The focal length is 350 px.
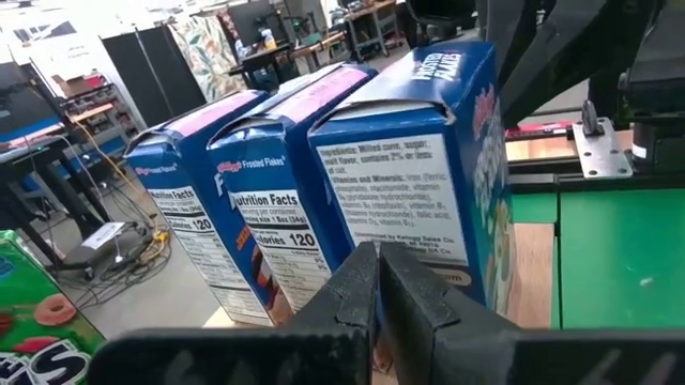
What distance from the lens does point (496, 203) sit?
0.119m

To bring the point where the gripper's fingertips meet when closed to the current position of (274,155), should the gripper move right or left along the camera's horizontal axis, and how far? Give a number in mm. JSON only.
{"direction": "left", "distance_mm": 33}

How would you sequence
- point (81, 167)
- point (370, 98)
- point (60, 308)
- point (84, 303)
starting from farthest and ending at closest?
point (81, 167)
point (84, 303)
point (60, 308)
point (370, 98)

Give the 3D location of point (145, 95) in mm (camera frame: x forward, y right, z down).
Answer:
(4432, -2583, -1291)

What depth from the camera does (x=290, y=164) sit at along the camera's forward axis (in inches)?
4.44

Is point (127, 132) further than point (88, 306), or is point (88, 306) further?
point (127, 132)

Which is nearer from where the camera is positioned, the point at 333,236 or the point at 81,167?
the point at 333,236

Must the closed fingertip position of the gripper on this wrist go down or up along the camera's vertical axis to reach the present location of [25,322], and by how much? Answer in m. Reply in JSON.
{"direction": "down", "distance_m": 0.023}

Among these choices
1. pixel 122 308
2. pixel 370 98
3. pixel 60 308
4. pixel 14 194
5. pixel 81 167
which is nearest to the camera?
pixel 370 98

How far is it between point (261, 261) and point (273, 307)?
29 mm

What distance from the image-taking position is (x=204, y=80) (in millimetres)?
5066

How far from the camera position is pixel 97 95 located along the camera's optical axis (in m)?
4.198

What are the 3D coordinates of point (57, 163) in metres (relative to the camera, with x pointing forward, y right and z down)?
(2.920, -2.455, -0.279)

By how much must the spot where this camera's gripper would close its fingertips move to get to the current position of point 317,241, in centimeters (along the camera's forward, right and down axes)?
(1.5, -2.0, -0.3)

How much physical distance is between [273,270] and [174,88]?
5.372 m

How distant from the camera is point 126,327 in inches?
73.09

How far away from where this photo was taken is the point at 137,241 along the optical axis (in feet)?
8.898

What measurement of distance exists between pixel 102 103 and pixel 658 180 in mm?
5172

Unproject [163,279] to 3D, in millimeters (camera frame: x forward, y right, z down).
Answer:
(2180, -1153, 531)

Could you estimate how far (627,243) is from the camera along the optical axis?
14.21 inches

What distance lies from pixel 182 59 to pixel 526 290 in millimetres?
5605

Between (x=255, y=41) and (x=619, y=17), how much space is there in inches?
168.45

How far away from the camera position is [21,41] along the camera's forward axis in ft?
12.287

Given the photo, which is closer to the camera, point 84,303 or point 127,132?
point 84,303

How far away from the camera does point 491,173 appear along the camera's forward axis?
0.112 metres

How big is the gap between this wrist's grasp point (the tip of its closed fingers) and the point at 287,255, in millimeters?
44

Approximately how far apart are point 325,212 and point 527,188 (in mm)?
446
